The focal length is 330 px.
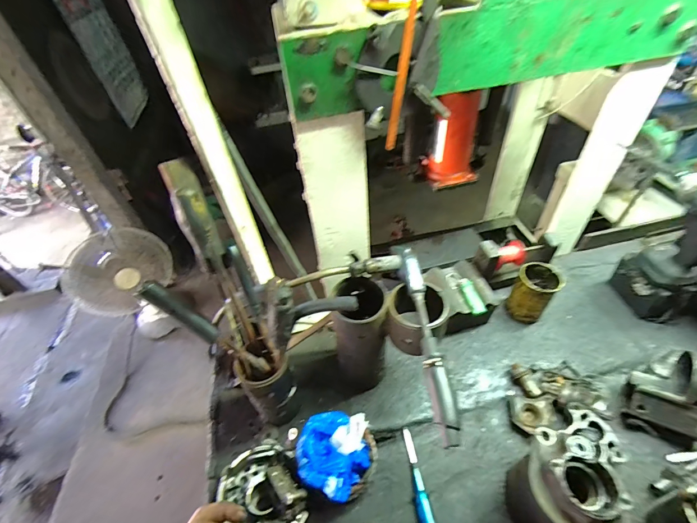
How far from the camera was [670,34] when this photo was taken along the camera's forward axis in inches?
23.70

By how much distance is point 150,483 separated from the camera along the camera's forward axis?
1.309 m

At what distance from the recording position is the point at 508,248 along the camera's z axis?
677 millimetres

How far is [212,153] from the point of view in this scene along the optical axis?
0.399 meters

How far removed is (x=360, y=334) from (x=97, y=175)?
175.8cm

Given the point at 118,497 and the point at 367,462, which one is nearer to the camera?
the point at 367,462

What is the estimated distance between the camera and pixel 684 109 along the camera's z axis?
45.78 inches

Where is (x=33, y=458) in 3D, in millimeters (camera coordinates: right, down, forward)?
(-1530, 958, 1608)

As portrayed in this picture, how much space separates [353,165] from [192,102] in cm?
35.3

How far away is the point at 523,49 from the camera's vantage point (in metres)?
0.561

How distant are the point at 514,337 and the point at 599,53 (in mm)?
554

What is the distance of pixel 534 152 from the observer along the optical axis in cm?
109.5

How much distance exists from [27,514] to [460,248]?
7.219 ft

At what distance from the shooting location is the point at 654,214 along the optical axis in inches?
39.79

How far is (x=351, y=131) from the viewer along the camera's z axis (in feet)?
2.002

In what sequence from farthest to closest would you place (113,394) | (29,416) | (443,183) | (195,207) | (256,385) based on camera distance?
(29,416) → (113,394) → (443,183) → (256,385) → (195,207)

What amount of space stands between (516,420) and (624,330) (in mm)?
321

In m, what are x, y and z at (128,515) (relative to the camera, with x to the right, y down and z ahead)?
(-0.830, 0.959, 1.251)

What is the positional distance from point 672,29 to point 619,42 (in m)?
0.101

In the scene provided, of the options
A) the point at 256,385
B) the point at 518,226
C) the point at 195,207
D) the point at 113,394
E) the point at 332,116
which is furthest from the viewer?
the point at 113,394

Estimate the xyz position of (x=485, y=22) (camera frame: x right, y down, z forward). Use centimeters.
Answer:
(21.6, -37.8, 52.4)

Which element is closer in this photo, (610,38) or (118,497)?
(610,38)

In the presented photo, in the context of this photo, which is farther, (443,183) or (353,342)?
(443,183)
